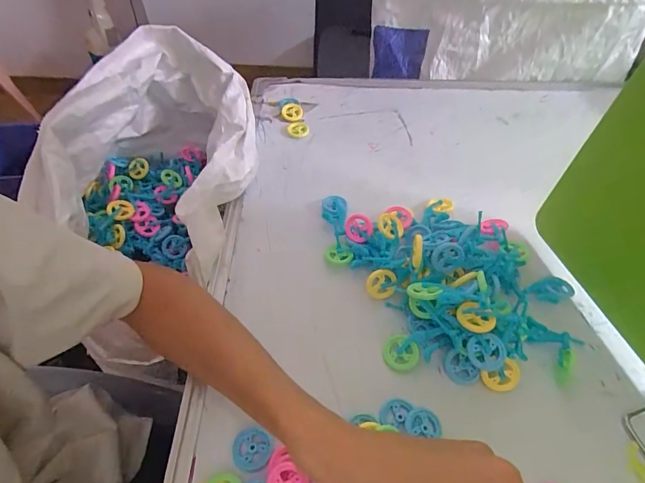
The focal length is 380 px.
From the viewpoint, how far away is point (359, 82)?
627mm

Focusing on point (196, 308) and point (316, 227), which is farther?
point (316, 227)

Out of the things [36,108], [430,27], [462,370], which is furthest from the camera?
[36,108]

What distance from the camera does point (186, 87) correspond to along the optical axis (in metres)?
0.535

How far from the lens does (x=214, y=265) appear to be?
381mm

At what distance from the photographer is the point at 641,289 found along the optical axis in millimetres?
386

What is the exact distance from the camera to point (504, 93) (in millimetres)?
603

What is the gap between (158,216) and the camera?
1.641 feet

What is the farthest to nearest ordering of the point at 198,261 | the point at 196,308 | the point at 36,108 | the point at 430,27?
the point at 36,108, the point at 430,27, the point at 198,261, the point at 196,308

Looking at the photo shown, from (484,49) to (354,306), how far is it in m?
0.496

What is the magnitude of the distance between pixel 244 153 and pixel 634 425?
17.88 inches

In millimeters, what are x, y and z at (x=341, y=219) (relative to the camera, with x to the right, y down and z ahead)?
(21, -26, 435)

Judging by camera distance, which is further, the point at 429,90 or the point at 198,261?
the point at 429,90

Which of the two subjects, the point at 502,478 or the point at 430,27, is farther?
the point at 430,27

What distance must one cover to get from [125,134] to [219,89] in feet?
0.511

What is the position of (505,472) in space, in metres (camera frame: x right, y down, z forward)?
(0.086, 0.109, 0.185)

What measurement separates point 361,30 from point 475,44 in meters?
0.659

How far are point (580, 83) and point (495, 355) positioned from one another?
1.748 ft

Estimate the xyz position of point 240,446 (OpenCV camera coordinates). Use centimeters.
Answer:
(-6.3, 15.7, 29.5)

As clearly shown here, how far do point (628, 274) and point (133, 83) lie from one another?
1.862 ft

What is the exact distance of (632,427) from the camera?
311 millimetres

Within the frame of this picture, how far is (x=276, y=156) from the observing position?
0.509m

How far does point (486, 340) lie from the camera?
1.036 ft
